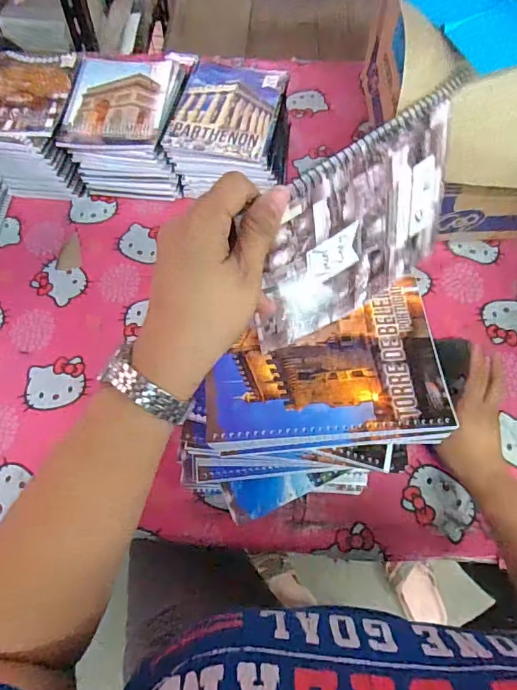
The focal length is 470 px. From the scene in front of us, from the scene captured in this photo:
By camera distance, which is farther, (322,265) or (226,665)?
(322,265)

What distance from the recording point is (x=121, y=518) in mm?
284

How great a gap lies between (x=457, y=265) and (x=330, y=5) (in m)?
1.249

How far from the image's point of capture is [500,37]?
475 millimetres

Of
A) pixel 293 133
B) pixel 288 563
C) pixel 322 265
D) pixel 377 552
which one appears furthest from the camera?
pixel 288 563

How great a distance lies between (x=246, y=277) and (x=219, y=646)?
20.3 cm

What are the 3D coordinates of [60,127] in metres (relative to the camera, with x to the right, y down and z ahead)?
(-0.297, -0.327, 0.703)

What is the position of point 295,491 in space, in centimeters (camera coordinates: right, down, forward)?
(3.6, 14.3, 45.7)

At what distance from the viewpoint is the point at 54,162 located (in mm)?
724

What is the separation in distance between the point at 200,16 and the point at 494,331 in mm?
1356

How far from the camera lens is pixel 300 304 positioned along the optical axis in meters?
0.373

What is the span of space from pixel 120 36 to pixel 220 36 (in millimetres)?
530

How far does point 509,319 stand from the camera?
669 mm

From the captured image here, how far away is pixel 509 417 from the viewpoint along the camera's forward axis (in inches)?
23.88

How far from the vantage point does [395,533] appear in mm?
540

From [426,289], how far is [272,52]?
1.237 metres

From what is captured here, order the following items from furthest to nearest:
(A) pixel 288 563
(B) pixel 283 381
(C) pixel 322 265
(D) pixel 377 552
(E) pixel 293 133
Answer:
(A) pixel 288 563 > (E) pixel 293 133 > (D) pixel 377 552 > (B) pixel 283 381 > (C) pixel 322 265

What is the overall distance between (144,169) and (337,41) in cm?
118.7

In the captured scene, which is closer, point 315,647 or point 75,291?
point 315,647

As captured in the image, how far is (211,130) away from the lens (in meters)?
0.691

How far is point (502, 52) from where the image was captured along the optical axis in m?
0.479

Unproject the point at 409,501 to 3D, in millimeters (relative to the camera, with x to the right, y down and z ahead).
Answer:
(180, 186, 558)

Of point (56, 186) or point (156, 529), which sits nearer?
point (156, 529)
